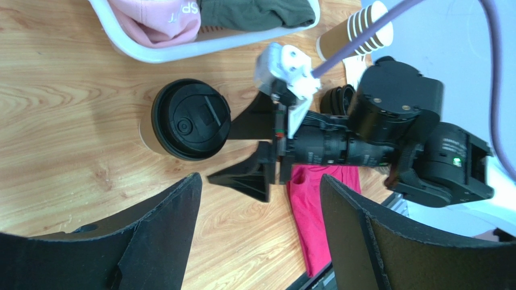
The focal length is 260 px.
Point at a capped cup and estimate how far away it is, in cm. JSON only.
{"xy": [191, 119], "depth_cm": 26.9}
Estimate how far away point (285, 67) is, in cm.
21.6
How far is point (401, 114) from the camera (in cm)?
20.3
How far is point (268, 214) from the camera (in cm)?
46.5
